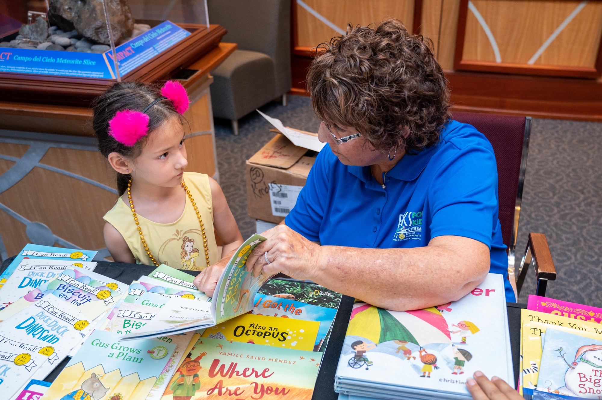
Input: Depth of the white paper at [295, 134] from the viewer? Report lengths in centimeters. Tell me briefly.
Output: It's 151.9 centimetres away.
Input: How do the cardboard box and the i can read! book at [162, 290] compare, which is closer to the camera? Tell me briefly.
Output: Going with the i can read! book.
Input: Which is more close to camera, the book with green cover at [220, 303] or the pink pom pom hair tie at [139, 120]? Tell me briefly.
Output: the book with green cover
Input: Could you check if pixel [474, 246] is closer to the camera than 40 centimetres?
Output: Nope
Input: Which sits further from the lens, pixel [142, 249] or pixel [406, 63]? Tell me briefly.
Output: The farther one is pixel [142, 249].
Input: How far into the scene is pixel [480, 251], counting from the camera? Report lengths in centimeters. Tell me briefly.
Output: Depth: 95.6 centimetres.
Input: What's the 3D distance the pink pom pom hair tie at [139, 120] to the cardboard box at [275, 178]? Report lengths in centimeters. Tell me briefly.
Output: 43.4 centimetres
